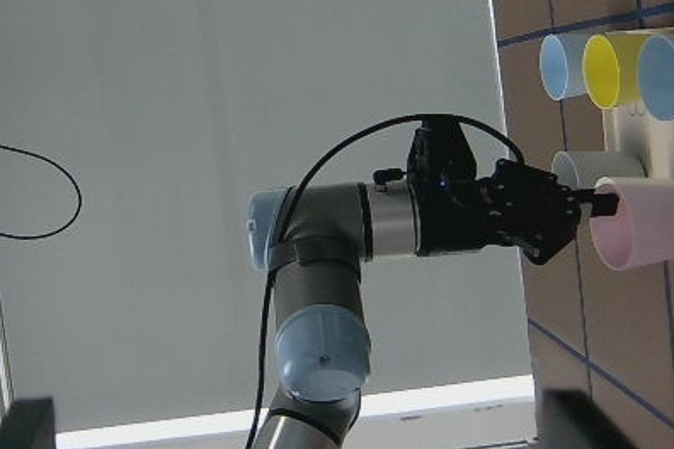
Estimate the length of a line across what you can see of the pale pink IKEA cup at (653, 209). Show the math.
True span ≈ 8.3 cm
Opposite edges: (653, 179), (653, 262)
Span in the image = 262 - 179 = 83 px
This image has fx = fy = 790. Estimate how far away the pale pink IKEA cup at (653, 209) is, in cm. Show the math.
Distance = focal length * true span / span in the image = 790 * 8.3 / 83 = 79.0 cm
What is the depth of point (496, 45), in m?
1.402
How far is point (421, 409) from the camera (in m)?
2.292
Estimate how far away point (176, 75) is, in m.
2.260
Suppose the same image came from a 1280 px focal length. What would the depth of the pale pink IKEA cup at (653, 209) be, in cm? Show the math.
Distance = focal length * true span / span in the image = 1280 * 8.3 / 83 = 128.0 cm
